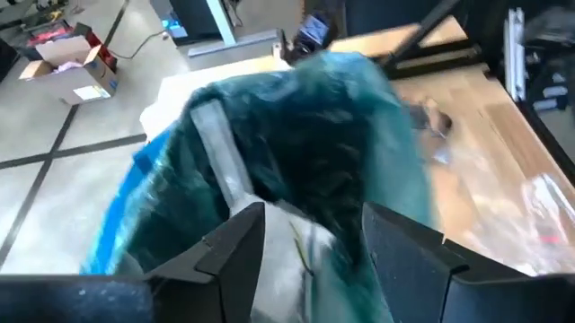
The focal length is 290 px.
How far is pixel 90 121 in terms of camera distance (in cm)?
220.8

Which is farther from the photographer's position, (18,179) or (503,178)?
(18,179)

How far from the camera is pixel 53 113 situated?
2.372 m

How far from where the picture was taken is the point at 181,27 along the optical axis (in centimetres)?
243.1

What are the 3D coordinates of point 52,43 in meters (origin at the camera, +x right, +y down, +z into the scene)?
(-1.833, -0.931, 2.224)

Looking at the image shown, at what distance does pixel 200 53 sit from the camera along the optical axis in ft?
7.881

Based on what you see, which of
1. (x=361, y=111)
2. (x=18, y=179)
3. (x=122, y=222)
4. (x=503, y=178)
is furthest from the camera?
(x=18, y=179)

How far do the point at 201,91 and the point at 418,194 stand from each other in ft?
0.694

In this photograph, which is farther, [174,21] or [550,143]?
[174,21]

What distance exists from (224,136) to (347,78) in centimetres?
12.8

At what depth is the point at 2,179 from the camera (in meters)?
2.040

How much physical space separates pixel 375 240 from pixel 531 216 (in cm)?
46.2

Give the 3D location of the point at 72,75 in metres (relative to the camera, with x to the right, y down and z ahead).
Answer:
(-1.653, -0.671, 2.188)

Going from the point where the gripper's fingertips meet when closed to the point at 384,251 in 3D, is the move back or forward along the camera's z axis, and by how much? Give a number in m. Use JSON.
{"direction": "back", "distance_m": 0.021}

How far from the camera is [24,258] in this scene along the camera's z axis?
1.614m

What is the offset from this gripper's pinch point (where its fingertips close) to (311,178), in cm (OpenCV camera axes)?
(1.4, -0.2, 21.7)

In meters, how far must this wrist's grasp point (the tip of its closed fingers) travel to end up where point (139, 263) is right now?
0.148

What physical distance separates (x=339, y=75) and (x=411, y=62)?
462 millimetres

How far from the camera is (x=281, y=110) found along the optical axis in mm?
282

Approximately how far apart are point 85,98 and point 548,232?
2899 millimetres

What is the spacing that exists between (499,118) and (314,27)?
14.54 inches

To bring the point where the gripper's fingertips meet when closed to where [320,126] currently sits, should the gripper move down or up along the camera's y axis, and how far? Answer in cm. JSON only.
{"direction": "up", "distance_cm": 5.6}

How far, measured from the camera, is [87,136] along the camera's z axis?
2.116 m

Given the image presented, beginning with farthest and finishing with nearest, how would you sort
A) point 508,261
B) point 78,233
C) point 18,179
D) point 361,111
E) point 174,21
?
point 174,21 → point 18,179 → point 78,233 → point 508,261 → point 361,111

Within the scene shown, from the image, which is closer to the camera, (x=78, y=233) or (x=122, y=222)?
(x=122, y=222)

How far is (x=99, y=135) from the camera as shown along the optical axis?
6.866 ft

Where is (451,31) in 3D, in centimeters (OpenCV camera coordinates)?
(36.4, -29.8, 65.0)
